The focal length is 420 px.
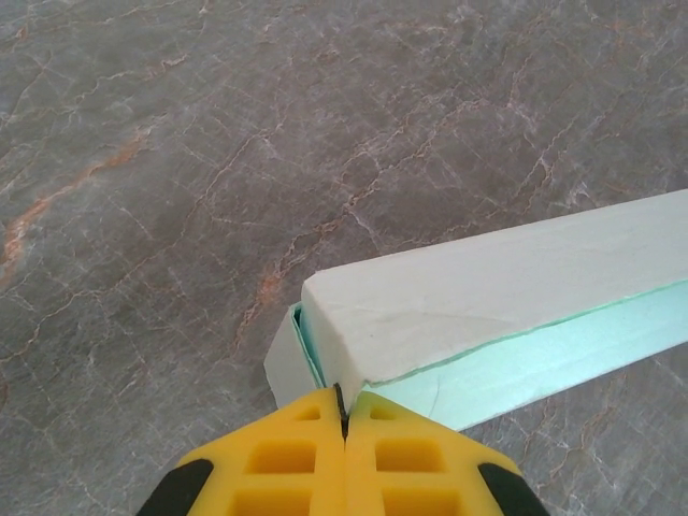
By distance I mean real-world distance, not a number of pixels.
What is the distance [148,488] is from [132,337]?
0.202 feet

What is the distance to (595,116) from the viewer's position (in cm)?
30.3

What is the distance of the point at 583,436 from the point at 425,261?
6.92 inches

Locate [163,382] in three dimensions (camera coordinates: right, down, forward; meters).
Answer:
(-0.075, 0.053, 0.181)

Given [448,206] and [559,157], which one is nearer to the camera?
[448,206]

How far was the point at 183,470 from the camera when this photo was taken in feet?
0.199

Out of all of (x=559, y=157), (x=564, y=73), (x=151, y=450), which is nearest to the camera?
(x=151, y=450)

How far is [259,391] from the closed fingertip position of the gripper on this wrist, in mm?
104

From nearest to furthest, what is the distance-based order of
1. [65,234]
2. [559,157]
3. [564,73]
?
1. [65,234]
2. [559,157]
3. [564,73]

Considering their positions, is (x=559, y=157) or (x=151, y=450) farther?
(x=559, y=157)

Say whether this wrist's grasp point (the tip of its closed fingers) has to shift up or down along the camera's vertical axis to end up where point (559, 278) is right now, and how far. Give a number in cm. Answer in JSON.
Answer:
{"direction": "up", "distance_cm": 3.0}

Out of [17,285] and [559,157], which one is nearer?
[17,285]

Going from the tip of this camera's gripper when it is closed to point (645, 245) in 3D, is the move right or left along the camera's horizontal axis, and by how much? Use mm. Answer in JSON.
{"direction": "right", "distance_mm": 89}

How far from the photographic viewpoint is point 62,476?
16.2 cm

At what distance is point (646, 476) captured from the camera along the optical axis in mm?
217

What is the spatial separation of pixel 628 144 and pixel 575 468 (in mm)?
226

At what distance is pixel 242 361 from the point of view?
0.191 m

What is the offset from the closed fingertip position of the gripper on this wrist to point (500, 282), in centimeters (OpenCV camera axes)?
(3.9, -2.9, 1.1)

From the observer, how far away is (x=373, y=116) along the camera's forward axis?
25.6cm

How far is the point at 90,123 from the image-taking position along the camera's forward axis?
0.213 metres

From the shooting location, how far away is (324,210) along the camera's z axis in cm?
22.6

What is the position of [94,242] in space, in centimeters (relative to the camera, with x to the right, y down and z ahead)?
(-11.3, -0.8, 19.4)

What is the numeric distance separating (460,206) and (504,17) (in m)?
0.176

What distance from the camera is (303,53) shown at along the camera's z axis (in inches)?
10.24

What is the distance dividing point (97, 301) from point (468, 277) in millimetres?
161

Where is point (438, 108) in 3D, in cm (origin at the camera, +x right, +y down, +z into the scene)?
(6.4, -9.7, 27.0)

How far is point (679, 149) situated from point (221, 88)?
329 mm
